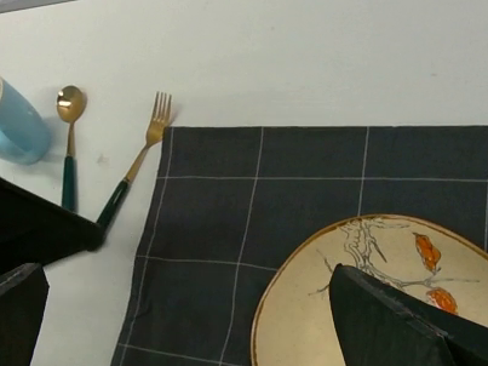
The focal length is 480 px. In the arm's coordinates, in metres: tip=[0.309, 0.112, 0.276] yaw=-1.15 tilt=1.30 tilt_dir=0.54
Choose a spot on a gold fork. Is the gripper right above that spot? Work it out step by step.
Gold fork: at (135, 160)
Going straight down, the gripper lands at: (319, 362)
Error right in the image: about -0.178 m
Error up in the image: about 0.223 m
Image right, in the arm's axes = (cos(yaw), sin(yaw)) = (cos(-1.15), sin(-1.15)) = (0.408, -0.913)
Image up, in the arm's axes = (-sin(yaw), cos(yaw)) = (0.913, 0.408)
Move = error right * image right + error up * image up = -0.178 * (0.408, -0.913) + 0.223 * (0.913, 0.408) = (0.131, 0.253) m
New position = tip + move = (0.309, 0.112) + (0.131, 0.253) = (0.440, 0.365) m
Distance to move = sqrt(0.131^2 + 0.253^2) = 0.285 m
Lined up (within 0.02 m)? 0.285 >= 0.02, so no
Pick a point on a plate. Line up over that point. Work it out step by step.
Plate: at (300, 336)
Going straight down, the gripper lands at: (319, 362)
Error right in the image: about -0.013 m
Error up in the image: about 0.021 m
Image right, in the arm's axes = (cos(yaw), sin(yaw)) = (cos(-1.15), sin(-1.15)) = (0.408, -0.913)
Image up, in the arm's axes = (-sin(yaw), cos(yaw)) = (0.913, 0.408)
Move = error right * image right + error up * image up = -0.013 * (0.408, -0.913) + 0.021 * (0.913, 0.408) = (0.014, 0.020) m
New position = tip + move = (0.309, 0.112) + (0.014, 0.020) = (0.323, 0.132) m
Distance to move = sqrt(0.014^2 + 0.020^2) = 0.024 m
Lined up before the move (within 0.02 m)? 0.024 >= 0.02, so no
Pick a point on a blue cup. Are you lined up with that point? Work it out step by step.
Blue cup: at (1, 118)
Going straight down, the gripper lands at: (319, 362)
Error right in the image: about -0.292 m
Error up in the image: about 0.253 m
Image right, in the arm's axes = (cos(yaw), sin(yaw)) = (cos(-1.15), sin(-1.15)) = (0.408, -0.913)
Image up, in the arm's axes = (-sin(yaw), cos(yaw)) = (0.913, 0.408)
Move = error right * image right + error up * image up = -0.292 * (0.408, -0.913) + 0.253 * (0.913, 0.408) = (0.112, 0.370) m
New position = tip + move = (0.309, 0.112) + (0.112, 0.370) = (0.421, 0.482) m
Distance to move = sqrt(0.112^2 + 0.370^2) = 0.387 m
Lined up (within 0.02 m)? 0.387 >= 0.02, so no
